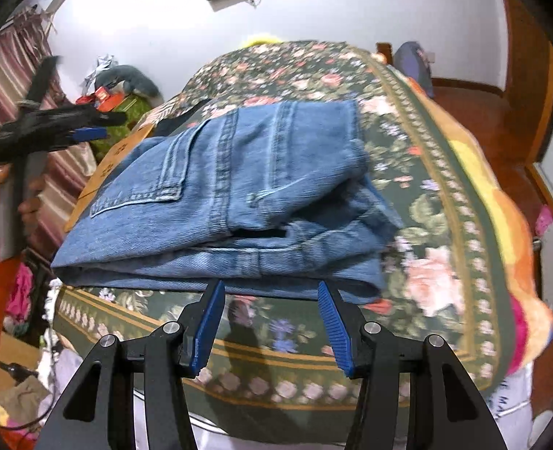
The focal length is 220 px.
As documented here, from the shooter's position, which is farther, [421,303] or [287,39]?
[287,39]

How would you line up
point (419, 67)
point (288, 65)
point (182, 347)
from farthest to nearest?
point (419, 67) > point (288, 65) > point (182, 347)

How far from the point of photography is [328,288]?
103 millimetres

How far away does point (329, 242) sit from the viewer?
0.12 meters

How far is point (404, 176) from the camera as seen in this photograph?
215mm

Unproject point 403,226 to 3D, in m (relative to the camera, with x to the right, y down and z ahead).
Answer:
(0.115, 0.001, 0.180)

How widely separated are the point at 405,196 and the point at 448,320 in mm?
126

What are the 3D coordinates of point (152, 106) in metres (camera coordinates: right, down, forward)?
(-1.066, -1.035, 1.536)

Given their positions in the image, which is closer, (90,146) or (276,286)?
(276,286)

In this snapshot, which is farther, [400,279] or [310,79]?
[310,79]

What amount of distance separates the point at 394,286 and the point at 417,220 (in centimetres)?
7.0

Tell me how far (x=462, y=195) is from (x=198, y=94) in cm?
80.3

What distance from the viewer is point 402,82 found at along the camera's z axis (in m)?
0.33

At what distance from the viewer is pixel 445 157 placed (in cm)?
21.5

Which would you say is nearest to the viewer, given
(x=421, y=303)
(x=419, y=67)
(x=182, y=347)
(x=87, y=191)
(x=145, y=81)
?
(x=182, y=347)

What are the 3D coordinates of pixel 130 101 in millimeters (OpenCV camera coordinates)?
(-1139, -981, 1298)

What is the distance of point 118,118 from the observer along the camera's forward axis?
0.661 ft

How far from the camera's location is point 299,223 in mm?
122

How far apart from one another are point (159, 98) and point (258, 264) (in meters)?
2.01

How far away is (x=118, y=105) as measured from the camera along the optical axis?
3.900 ft

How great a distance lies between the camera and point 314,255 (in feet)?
0.39

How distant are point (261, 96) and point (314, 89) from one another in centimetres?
11.1

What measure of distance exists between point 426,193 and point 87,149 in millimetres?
2089
